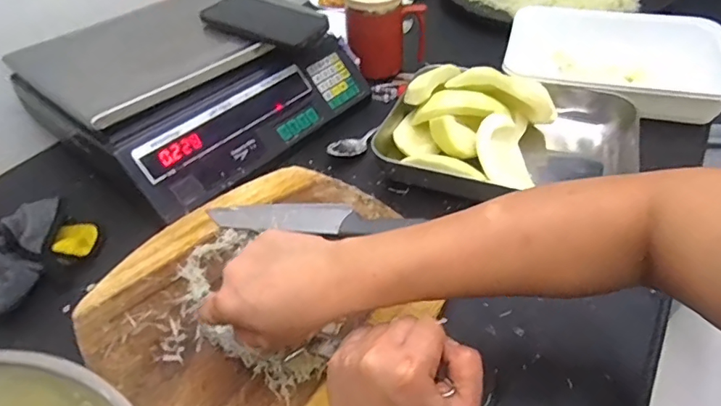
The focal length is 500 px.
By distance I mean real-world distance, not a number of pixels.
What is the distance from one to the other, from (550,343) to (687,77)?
1.715 ft

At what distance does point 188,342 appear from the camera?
1.439ft

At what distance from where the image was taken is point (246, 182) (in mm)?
580

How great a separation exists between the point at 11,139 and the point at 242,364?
51.3cm

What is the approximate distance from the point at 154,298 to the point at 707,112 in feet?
2.266

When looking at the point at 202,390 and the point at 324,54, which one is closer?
the point at 202,390

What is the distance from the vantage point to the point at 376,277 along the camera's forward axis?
342mm

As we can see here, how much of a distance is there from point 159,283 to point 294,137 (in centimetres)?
25.1

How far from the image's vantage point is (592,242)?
0.314m

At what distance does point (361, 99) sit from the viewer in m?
0.719

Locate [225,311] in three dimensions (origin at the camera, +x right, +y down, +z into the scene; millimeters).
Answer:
(-92, 74, 347)

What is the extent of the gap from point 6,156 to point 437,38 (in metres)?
0.738

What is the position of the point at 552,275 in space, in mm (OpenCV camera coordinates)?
(128, 48, 326)

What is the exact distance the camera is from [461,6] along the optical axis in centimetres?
94.6

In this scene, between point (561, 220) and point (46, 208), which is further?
point (46, 208)

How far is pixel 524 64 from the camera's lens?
791 millimetres

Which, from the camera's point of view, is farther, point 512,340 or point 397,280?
point 512,340

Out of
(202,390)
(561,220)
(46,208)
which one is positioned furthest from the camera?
(46,208)

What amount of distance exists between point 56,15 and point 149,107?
297 mm

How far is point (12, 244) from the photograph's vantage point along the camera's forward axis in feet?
1.654

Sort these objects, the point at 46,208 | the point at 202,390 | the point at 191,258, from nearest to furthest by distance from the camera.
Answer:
the point at 202,390 < the point at 191,258 < the point at 46,208

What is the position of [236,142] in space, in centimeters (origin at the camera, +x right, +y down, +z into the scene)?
(-14.8, -7.2, 59.7)

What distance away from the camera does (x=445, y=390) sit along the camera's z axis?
0.318m
